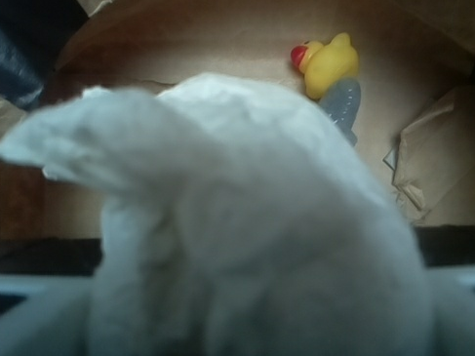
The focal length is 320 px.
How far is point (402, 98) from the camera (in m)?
0.175
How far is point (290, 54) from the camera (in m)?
0.176
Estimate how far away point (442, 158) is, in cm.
17.1
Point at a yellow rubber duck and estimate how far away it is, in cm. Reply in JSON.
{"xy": [325, 64], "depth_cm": 15.6}
